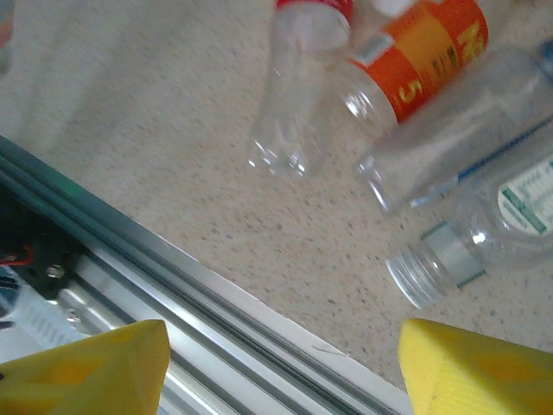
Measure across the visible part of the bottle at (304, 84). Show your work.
Actual size ~ 5.8 cm
Endpoints: (267, 77), (331, 90)
Apparent size = sqrt((331 - 267)**2 + (90 - 77)**2) = 65 px
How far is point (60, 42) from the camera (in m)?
0.410
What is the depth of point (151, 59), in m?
0.356
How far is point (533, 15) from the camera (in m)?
0.238
